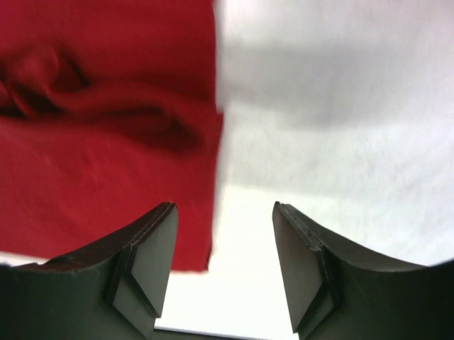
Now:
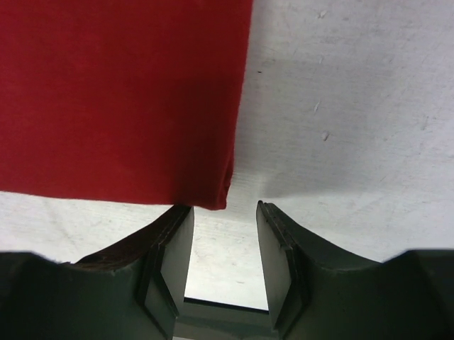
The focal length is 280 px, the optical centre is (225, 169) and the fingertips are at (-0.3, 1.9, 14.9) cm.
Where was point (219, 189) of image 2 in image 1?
[202, 259]
